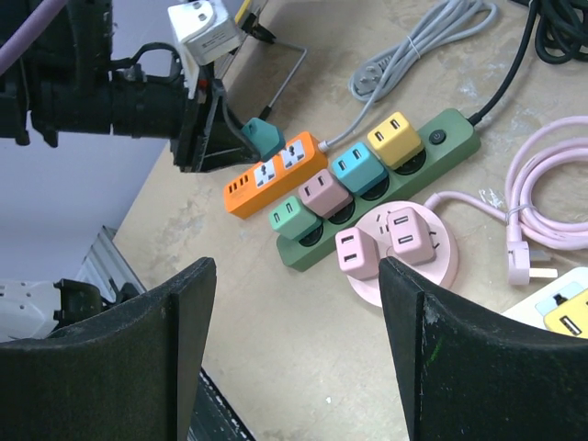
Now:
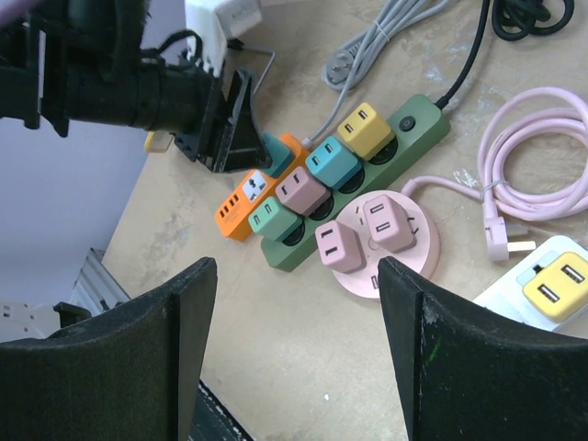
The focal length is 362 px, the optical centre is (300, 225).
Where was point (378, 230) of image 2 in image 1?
[400, 241]
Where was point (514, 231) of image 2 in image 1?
[536, 256]
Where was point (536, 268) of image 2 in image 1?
[556, 297]
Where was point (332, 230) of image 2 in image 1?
[352, 236]
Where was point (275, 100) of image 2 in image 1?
[302, 98]
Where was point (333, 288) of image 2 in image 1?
[345, 292]
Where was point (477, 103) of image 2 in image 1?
[510, 123]
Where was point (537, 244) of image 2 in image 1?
[560, 273]
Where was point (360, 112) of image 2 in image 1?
[392, 121]
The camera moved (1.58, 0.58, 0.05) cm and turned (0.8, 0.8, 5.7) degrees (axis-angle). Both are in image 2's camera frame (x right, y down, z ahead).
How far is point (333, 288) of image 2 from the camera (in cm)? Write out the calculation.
In image 1: (345, 292)
Lens distortion: small
With the camera's turn undone = (345, 292) rotated by (-0.8, -0.8, -5.7) degrees = (347, 293)
Disparity in x = 347 - 333 = 14 px
Pixels from centre = 347 - 300 = 47 px
Depth = (focal length * move right - pixels from centre * move ahead) / disparity = (362 * 1.58 - 47 * 0.05) / 14 = (571.96 - 2.35) / 14 = 569.61 / 14 = 40.7 cm
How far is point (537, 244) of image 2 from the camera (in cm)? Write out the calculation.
In image 1: (560, 273)
Lens distortion: small
With the camera's turn undone = (560, 273) rotated by (-0.8, -0.8, -5.7) degrees = (556, 252)
Disparity in x = 556 - 537 = 19 px
Pixels from centre = 556 - 300 = 256 px
Depth = (focal length * move right - pixels from centre * move ahead) / disparity = (362 * 1.58 - 256 * 0.05) / 19 = (571.96 - 12.8) / 19 = 559.16 / 19 = 29.4 cm
